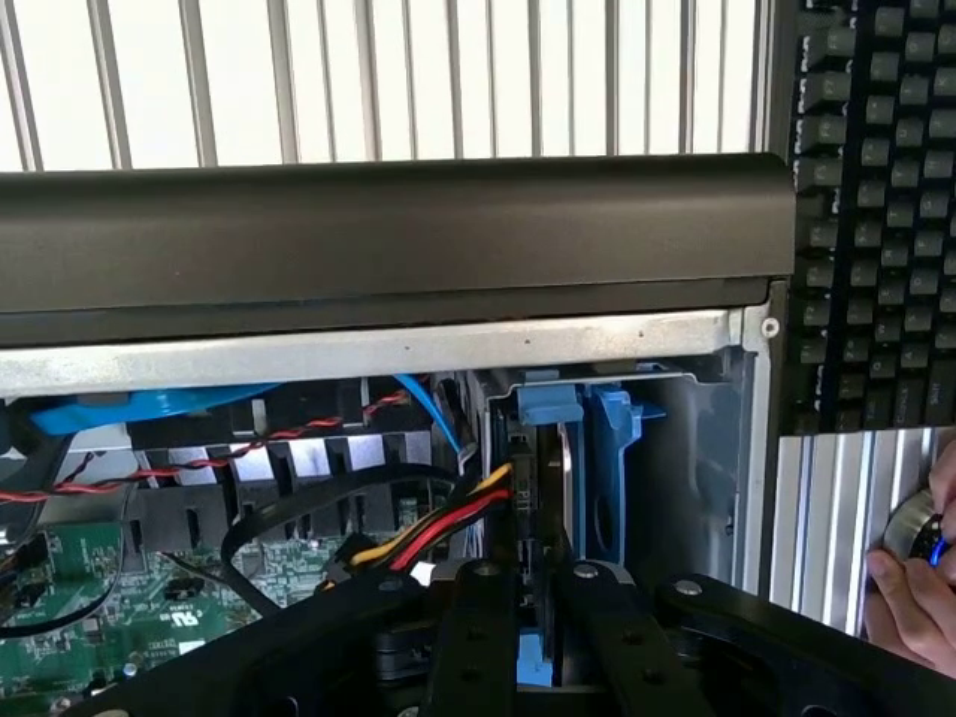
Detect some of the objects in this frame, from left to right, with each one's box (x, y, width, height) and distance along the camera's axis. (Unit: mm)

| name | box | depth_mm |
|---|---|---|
| green circuit board | [0, 524, 341, 193] | 301 |
| blue plastic drive bracket | [517, 384, 67, 42] | 154 |
| blue plastic drive bracket | [578, 384, 87, 179] | 182 |
| black keyboard | [784, 0, 172, 435] | 297 |

